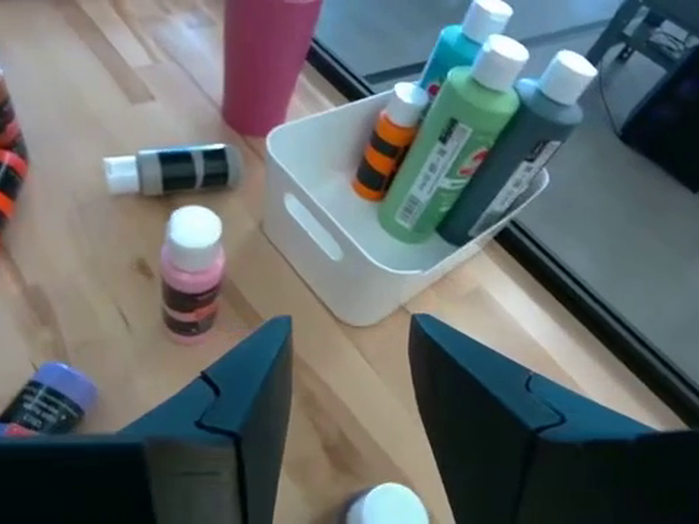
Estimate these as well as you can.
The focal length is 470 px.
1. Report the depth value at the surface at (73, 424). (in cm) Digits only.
23
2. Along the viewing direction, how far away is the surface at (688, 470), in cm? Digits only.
4
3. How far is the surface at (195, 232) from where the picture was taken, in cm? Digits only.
23
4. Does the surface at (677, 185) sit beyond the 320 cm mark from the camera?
nope
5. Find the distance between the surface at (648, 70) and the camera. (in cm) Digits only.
297
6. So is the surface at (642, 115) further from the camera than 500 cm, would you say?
nope
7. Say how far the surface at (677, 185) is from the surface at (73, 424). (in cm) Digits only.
270
